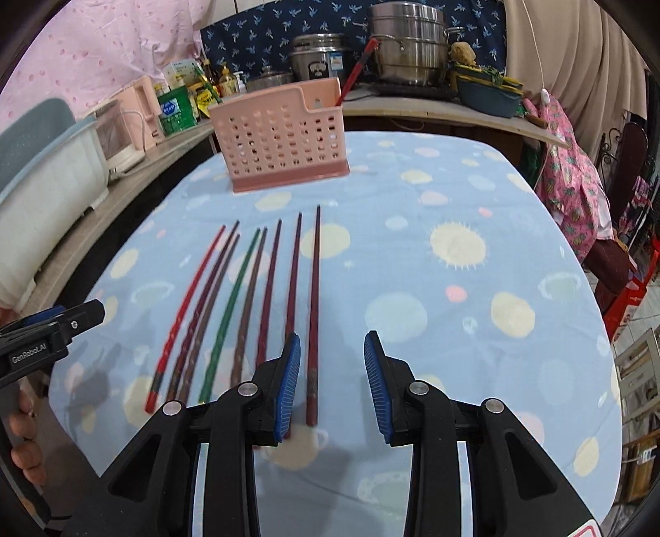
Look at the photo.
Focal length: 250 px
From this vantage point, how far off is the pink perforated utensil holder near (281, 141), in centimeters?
31.1 cm, roughly.
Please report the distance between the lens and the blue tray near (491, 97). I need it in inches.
It's roughly 19.8 in from the lens.
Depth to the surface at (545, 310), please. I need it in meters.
Close to 0.172 m.
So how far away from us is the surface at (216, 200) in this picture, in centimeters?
It's about 36.4 cm away.
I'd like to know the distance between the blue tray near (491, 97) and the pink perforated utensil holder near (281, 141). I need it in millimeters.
Best guess: 672 mm.
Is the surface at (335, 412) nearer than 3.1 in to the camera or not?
No
